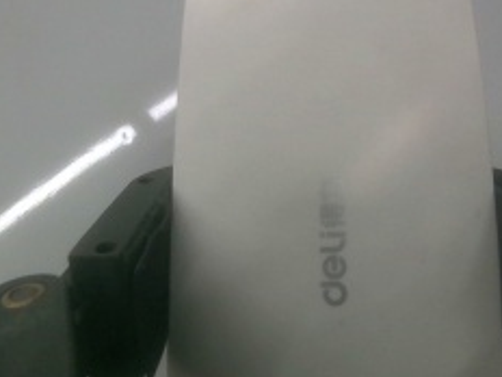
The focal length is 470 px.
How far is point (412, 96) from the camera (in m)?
0.09
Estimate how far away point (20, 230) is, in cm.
14.9
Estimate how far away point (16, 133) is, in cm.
15.4
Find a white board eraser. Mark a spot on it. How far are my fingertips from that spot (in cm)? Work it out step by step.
Where the fingertips would meet: at (321, 200), depth ≈ 11.4 cm
White board eraser: at (336, 308), depth ≈ 8.4 cm
Ahead = object depth - fingertip depth = 8.4 - 11.4 = -3.0 cm
Right of the fingertips ≈ 0.0 cm
Down from the fingertips ≈ 1.7 cm
Distance = sqrt(ahead^2 + right^2 + down^2) = sqrt((-3.0)^2 + 0.0^2 + 1.7^2) = 3.4 cm
